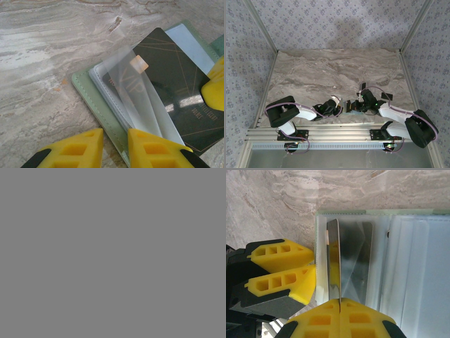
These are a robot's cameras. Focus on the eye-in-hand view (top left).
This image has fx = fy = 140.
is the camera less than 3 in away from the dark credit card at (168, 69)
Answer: nope
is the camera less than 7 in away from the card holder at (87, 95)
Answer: yep
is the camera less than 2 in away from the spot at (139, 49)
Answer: nope
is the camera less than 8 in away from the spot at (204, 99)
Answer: yep
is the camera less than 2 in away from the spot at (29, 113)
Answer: nope
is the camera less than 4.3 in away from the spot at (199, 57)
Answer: nope
